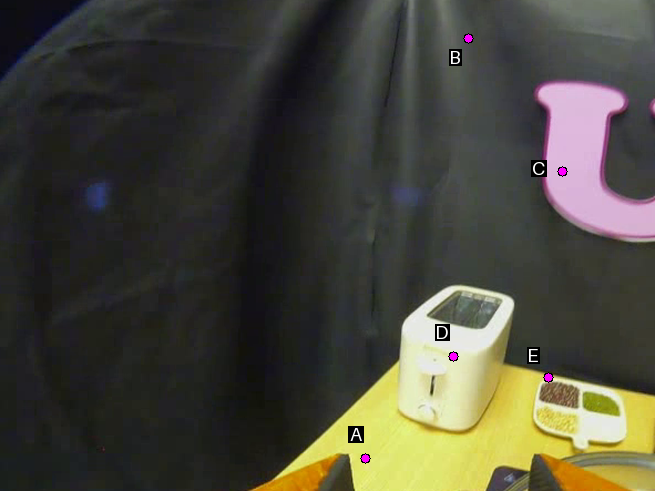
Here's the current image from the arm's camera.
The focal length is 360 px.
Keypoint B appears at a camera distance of 21.0 inches.
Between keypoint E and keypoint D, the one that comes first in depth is keypoint D.
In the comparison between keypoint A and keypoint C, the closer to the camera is keypoint A.
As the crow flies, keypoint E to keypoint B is 29.2 inches.
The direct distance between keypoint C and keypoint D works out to 14.7 inches.
